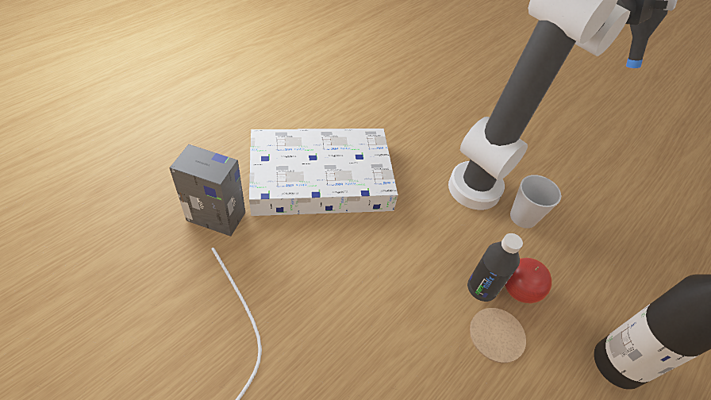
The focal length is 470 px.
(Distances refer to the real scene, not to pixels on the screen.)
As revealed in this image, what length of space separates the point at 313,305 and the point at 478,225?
1.240 ft

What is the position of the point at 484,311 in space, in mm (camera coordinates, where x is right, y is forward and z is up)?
(230, 839, -199)

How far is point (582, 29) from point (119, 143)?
0.899 meters

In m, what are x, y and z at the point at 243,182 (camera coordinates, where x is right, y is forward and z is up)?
(-0.231, 0.970, 0.037)

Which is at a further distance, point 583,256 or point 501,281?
point 583,256

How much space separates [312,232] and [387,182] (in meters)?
0.180

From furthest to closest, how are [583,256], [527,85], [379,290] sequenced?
[583,256] > [379,290] > [527,85]

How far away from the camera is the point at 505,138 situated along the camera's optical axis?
0.858m

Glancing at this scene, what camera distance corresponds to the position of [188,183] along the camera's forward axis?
0.796 meters

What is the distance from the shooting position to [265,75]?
3.888 feet

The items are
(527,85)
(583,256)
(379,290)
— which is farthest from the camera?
(583,256)

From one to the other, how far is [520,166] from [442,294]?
0.398m

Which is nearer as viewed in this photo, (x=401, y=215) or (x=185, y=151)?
(x=185, y=151)

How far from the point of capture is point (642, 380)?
29.33 inches

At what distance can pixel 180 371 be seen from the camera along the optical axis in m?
0.730

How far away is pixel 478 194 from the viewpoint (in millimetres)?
965

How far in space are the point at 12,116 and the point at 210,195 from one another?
569 mm

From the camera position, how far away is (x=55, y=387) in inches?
27.51

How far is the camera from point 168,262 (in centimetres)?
84.2

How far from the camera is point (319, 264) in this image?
2.851ft

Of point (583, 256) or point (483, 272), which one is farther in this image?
point (583, 256)

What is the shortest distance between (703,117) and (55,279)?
155.0 centimetres

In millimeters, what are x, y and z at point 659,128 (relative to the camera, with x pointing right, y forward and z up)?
(782, 1210, 185)
